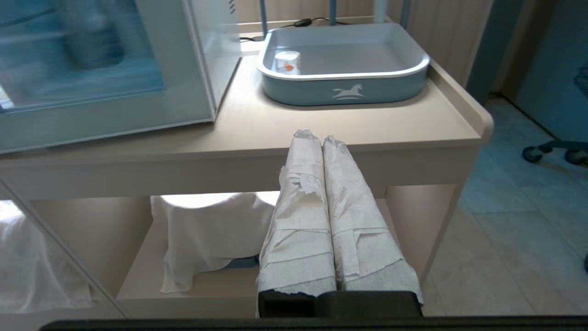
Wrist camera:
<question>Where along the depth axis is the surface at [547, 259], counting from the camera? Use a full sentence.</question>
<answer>Looking through the camera, the surface at [547, 259] is about 4.3 feet away.</answer>
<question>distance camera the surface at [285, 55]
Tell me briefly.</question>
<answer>The camera depth at the surface at [285, 55] is 2.0 feet.</answer>
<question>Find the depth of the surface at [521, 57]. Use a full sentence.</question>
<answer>In this image, the depth of the surface at [521, 57] is roughly 7.0 feet.</answer>
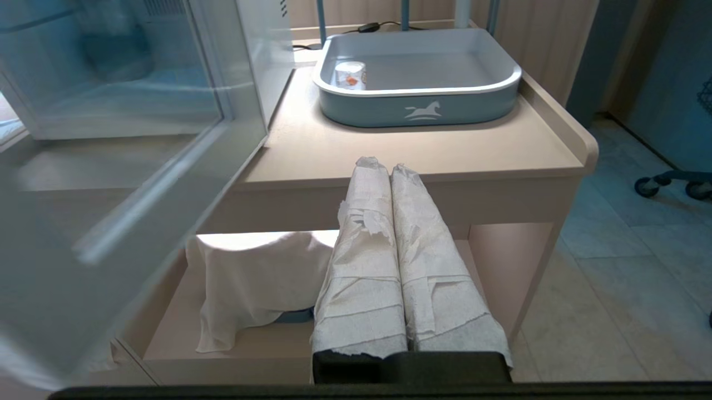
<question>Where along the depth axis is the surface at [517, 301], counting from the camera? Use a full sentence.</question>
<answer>Looking through the camera, the surface at [517, 301] is about 2.3 feet away.</answer>
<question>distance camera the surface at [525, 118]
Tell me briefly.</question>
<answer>The camera depth at the surface at [525, 118] is 1.9 feet.</answer>
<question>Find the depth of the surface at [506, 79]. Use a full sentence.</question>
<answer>In this image, the depth of the surface at [506, 79] is roughly 1.8 feet.</answer>
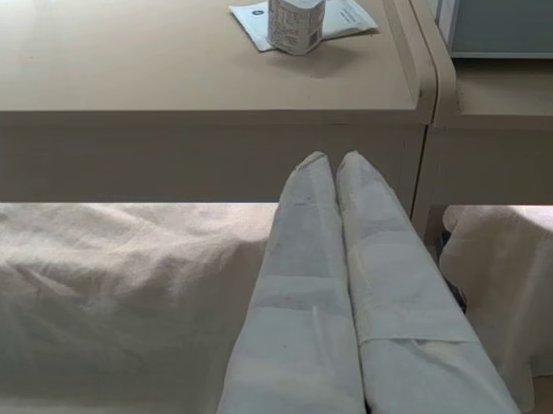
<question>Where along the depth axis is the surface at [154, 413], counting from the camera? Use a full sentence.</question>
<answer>Looking through the camera, the surface at [154, 413] is about 2.8 feet away.</answer>
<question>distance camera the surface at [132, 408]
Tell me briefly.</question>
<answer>The camera depth at the surface at [132, 408] is 2.8 feet.</answer>
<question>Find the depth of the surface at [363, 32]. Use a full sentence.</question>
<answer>In this image, the depth of the surface at [363, 32] is roughly 2.0 feet.</answer>
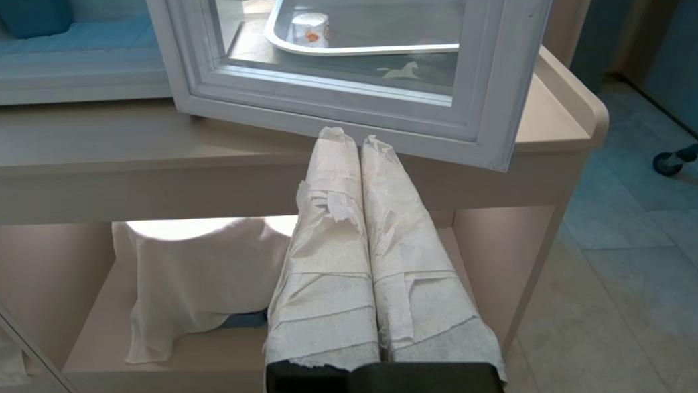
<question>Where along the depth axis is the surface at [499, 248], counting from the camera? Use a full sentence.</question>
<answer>Looking through the camera, the surface at [499, 248] is about 2.5 feet away.</answer>
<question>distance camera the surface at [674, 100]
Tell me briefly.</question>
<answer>The camera depth at the surface at [674, 100] is 7.0 feet.</answer>
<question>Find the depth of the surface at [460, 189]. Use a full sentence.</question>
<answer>In this image, the depth of the surface at [460, 189] is roughly 1.7 feet.</answer>
